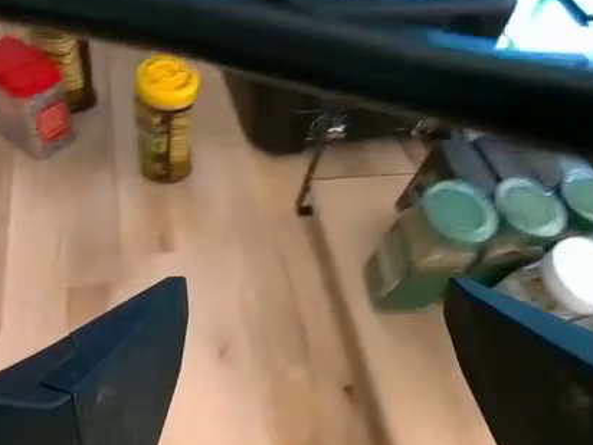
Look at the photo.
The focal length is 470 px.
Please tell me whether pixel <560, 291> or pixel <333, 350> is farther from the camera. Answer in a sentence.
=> Measured from the camera, the farther of pixel <560, 291> and pixel <333, 350> is pixel <333, 350>.
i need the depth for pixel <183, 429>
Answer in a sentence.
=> Along the camera's viewing axis, pixel <183, 429> is 0.319 m out.
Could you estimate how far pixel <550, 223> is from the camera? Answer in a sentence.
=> As far as I can tell, pixel <550, 223> is 0.295 m from the camera.
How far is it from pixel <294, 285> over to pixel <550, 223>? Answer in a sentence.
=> The actual distance between pixel <294, 285> and pixel <550, 223> is close to 0.199 m.
